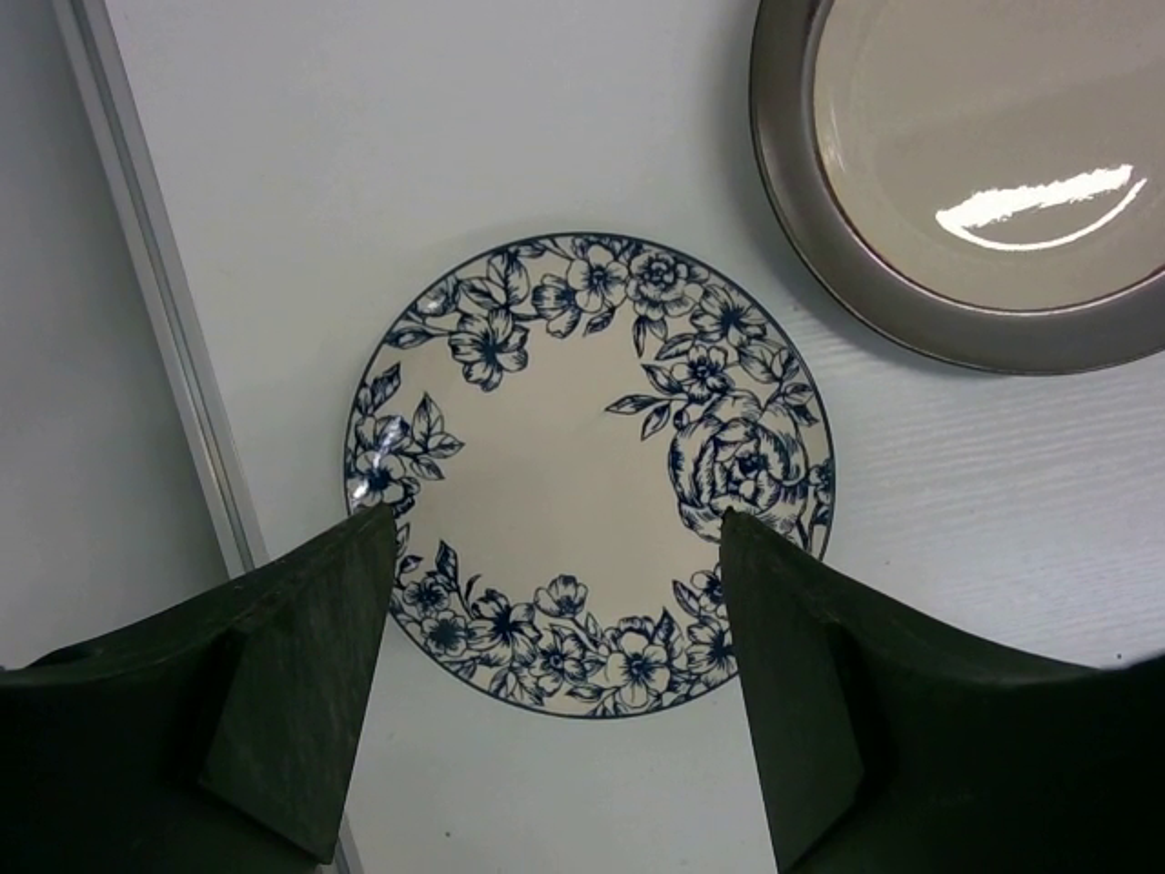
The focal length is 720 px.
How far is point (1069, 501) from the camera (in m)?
0.31
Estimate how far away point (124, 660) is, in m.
0.07
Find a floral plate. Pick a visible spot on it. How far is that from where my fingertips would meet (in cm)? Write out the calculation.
Where the fingertips would meet: pixel (557, 526), depth: about 14.9 cm
Floral plate: pixel (585, 396), depth: about 32.8 cm
Ahead = object depth - fingertip depth = 32.8 - 14.9 = 17.9 cm
Right of the fingertips: about 0.5 cm
Down from the fingertips: about -3.8 cm
Distance = sqrt(ahead^2 + right^2 + down^2) = sqrt(17.9^2 + 0.5^2 + (-3.8)^2) = 18.3 cm
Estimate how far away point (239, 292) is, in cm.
34.4
